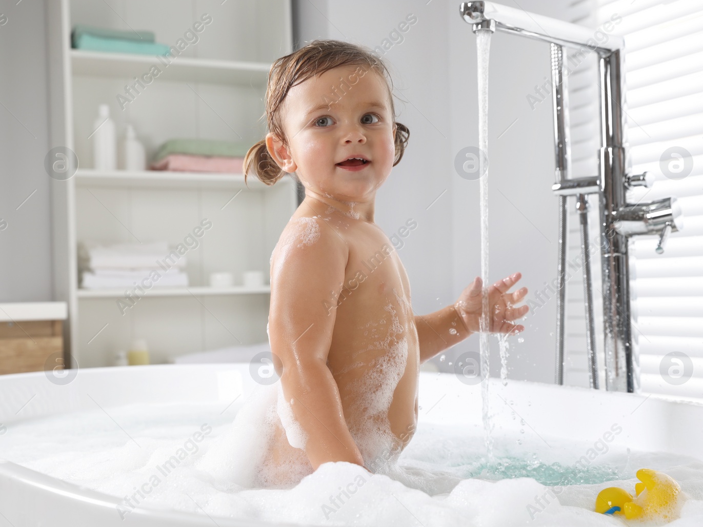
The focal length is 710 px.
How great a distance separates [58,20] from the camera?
212 cm

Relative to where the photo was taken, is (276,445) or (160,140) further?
(160,140)

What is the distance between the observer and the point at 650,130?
64.6 inches

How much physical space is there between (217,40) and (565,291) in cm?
183

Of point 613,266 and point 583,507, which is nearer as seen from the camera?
point 583,507

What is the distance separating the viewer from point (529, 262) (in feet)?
6.49

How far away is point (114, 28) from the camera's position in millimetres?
2375

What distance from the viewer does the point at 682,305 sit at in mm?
1561

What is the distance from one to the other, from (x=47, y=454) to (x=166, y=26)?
172 centimetres

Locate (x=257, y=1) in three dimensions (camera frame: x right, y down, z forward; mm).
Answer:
(-337, -942, 2550)

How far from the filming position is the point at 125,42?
7.19 feet

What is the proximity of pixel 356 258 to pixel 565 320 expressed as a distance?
0.48m

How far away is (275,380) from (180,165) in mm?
1421

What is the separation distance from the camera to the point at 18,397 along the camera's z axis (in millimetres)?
1494

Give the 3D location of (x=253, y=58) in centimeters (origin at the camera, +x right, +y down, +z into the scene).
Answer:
(-36, -74, 257)

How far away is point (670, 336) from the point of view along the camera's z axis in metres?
1.59

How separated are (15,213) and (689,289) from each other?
1989 mm

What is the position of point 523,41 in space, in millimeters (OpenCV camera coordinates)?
(493, -636, 2012)

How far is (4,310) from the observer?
1.84m

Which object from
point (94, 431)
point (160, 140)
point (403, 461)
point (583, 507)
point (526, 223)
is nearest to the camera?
point (583, 507)

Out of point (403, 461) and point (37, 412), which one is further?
point (37, 412)

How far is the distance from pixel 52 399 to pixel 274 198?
115 centimetres

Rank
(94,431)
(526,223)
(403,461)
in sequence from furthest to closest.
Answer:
(526,223) → (94,431) → (403,461)
